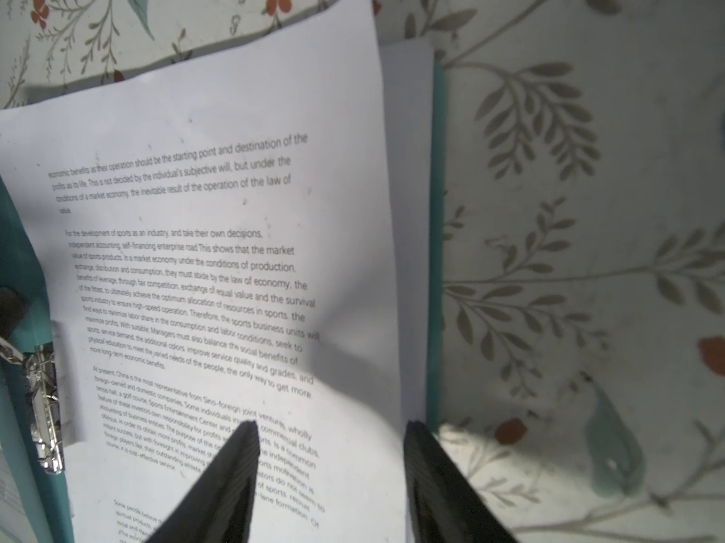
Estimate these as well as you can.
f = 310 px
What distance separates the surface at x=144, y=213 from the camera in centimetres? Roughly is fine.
12

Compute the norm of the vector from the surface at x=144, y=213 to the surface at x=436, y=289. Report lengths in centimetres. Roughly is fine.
12

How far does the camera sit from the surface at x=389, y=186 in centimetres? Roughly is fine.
9

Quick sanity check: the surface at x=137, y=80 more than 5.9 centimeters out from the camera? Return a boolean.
True

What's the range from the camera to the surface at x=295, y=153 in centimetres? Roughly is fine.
10

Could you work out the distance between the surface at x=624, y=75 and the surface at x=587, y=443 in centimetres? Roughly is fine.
9

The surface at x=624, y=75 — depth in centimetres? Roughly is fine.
7

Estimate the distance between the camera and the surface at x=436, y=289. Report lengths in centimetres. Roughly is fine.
10

